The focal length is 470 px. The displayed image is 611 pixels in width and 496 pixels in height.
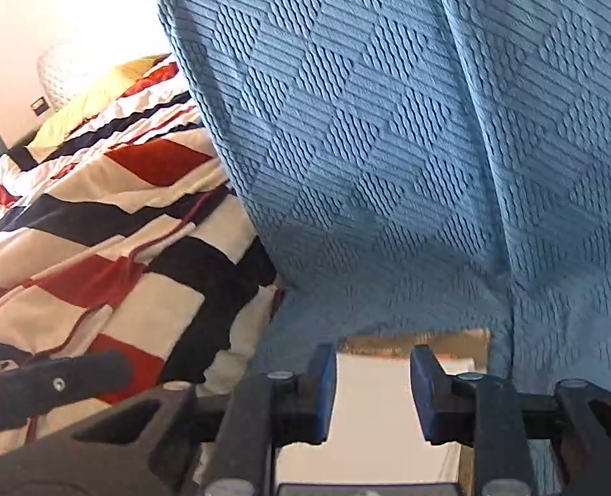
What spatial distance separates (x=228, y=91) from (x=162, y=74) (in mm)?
1017

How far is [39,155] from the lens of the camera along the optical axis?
1701 millimetres

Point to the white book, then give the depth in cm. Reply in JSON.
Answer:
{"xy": [372, 441], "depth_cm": 44.5}

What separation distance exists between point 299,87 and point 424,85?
15.6cm

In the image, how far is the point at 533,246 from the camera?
0.511m

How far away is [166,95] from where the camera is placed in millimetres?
1405

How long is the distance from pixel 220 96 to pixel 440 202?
1.058 feet

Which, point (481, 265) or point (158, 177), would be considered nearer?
point (481, 265)

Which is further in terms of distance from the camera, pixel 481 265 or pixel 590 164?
pixel 481 265

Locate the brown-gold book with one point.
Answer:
[418, 342]

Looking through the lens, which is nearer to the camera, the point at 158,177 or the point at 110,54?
the point at 158,177

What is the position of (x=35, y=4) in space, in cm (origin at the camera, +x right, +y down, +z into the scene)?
(-156.5, -133.2, 208.0)

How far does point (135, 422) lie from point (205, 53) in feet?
1.917

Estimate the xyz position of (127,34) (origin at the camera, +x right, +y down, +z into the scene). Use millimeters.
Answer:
(-882, -1005, 1989)

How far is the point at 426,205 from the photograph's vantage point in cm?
58.3

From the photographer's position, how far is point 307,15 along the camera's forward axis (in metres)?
0.493

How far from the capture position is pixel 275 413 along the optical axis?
0.292 feet

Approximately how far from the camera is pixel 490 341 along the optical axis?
51.5 cm

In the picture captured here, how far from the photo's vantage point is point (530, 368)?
0.461 metres
